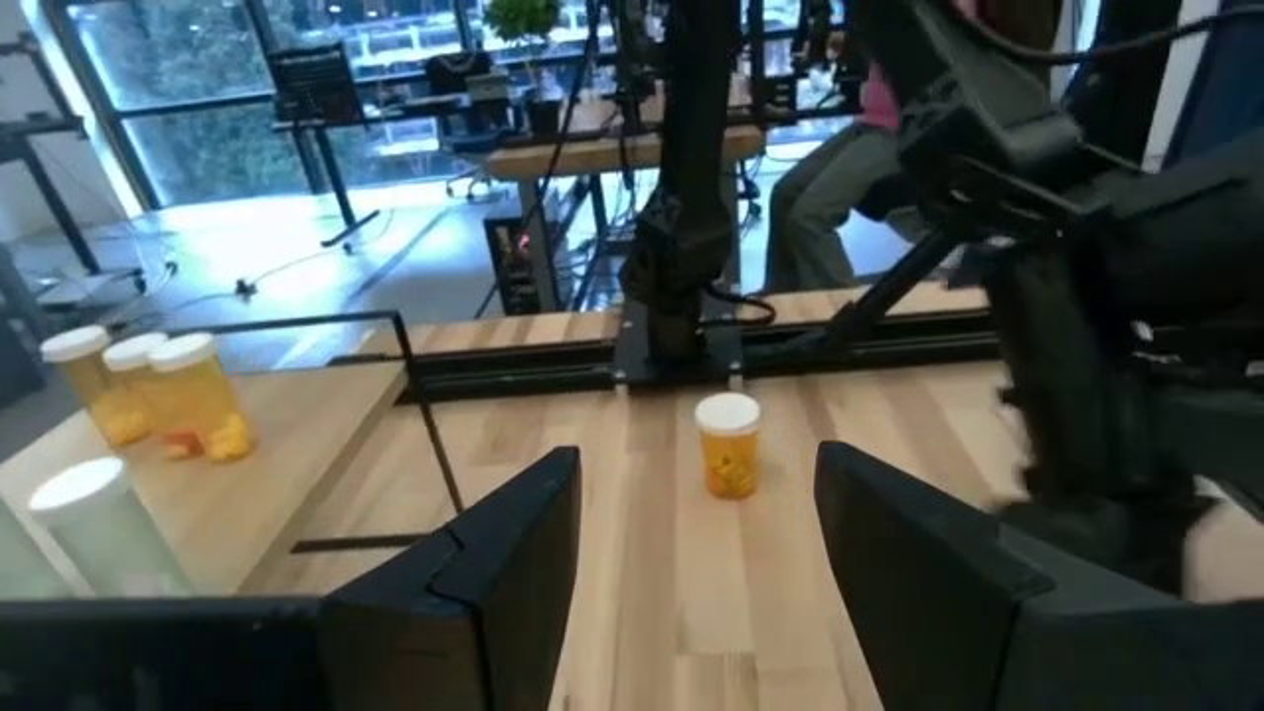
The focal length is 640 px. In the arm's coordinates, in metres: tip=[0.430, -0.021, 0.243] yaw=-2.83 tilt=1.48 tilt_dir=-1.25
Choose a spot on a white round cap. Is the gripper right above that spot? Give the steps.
White round cap: at (81, 342)
Where the gripper would land: below the picture
Offset right in the picture ≈ -0.293 m
Offset up in the picture ≈ 0.198 m
Picture right, in the arm's axes = (cos(yaw), sin(yaw)) = (cos(-2.83), sin(-2.83)) = (-0.952, -0.307)
Picture up, in the arm's axes = (-sin(yaw), cos(yaw)) = (0.307, -0.952)
Move = offset right × picture right + offset up × picture up = -0.293 × (-0.952, -0.307) + 0.198 × (0.307, -0.952) = (0.340, -0.099) m
Goal = tip + move = (0.430, -0.021) + (0.340, -0.099) = (0.770, -0.120) m
Length of the move = √(0.340² + (-0.099)²) = 0.354 m
Lined up (within 0.02 m)? 0.354 ≥ 0.02, so no
